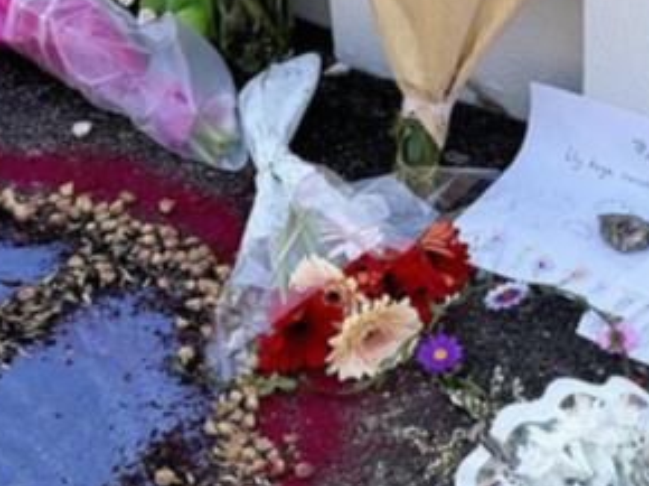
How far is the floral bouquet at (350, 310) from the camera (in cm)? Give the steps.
Endpoints: (254, 346), (469, 279)
Actual span ≈ 33.0 cm
Span in the image = √((469 − 254)² + (346 − 279)²) = 225 px
Focal length ≈ 1620 px
Distance = focal length × actual span ÷ span in the image = 1620 × 33.0 ÷ 225 = 237.6 cm
